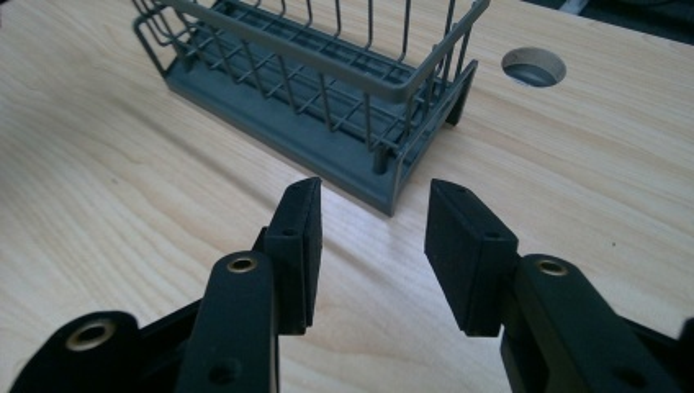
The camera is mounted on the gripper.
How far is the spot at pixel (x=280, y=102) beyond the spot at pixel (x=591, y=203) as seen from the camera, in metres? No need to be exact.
0.04 m
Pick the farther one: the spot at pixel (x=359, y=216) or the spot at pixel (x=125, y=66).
the spot at pixel (x=125, y=66)
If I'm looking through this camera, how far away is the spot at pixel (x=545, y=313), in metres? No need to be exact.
0.06 m
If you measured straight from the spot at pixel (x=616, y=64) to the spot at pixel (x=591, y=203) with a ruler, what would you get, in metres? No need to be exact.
0.14 m
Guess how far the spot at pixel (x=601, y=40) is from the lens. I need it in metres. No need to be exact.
0.30 m
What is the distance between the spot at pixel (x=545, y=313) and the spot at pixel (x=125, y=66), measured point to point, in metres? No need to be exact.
0.39 m
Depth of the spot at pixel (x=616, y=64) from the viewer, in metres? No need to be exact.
0.29 m
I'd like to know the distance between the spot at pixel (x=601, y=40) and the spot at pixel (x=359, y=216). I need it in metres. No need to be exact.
0.27 m
